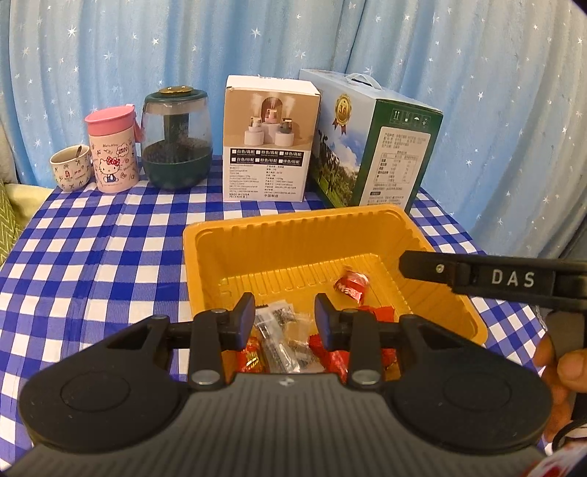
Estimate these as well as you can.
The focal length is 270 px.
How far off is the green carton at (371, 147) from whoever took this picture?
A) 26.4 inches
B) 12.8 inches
B)

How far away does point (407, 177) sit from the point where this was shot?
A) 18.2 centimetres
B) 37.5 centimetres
B)

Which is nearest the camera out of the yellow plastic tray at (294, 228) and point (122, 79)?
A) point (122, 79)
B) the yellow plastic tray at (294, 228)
B)

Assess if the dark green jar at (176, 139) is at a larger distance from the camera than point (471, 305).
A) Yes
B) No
A)

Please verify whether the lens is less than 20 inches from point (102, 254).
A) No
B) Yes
B)

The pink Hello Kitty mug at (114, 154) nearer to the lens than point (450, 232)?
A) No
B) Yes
B)

